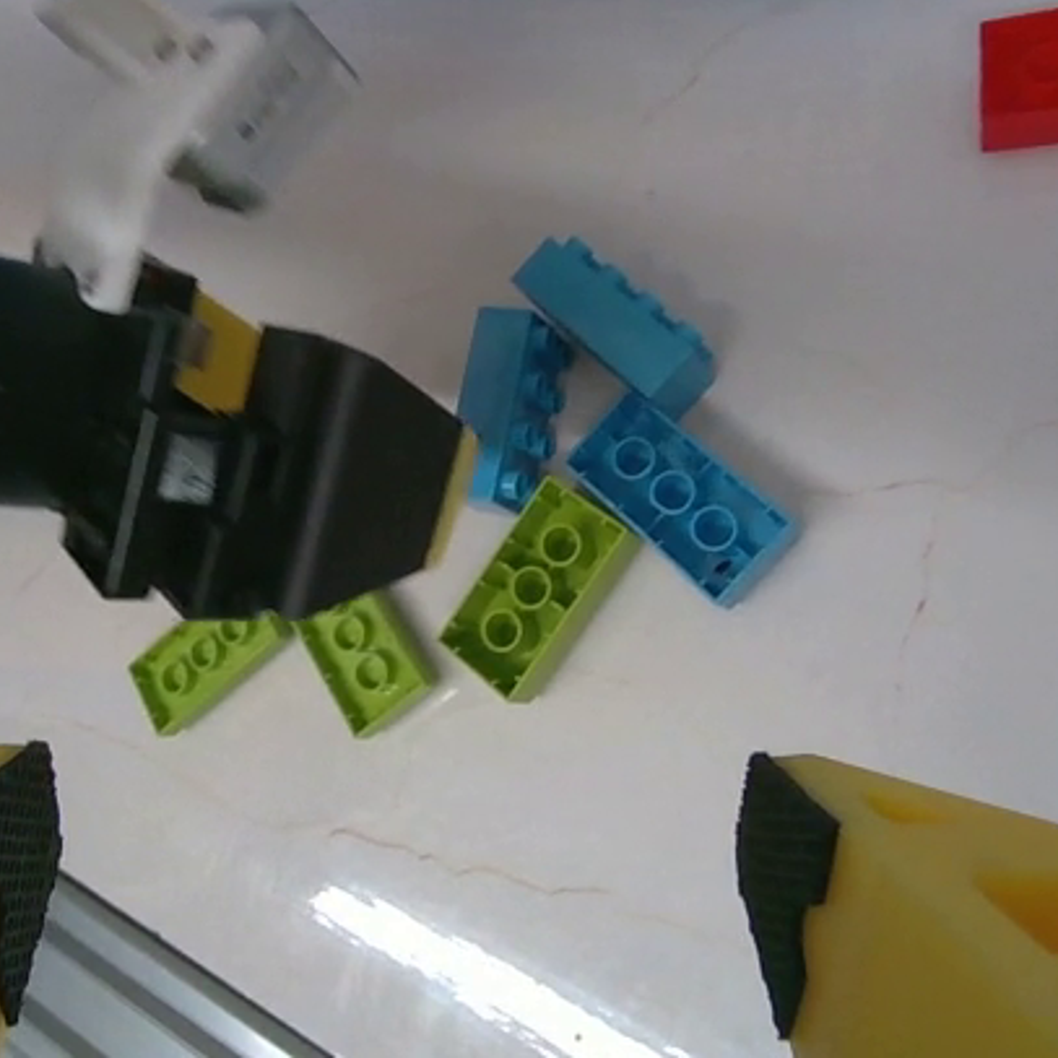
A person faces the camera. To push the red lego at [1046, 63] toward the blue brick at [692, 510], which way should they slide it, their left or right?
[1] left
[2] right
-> [2] right
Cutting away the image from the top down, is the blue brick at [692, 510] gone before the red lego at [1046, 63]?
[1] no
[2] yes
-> [1] no
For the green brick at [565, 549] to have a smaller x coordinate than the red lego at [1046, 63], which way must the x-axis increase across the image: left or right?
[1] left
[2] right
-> [2] right
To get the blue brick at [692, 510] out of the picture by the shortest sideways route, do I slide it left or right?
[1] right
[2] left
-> [1] right
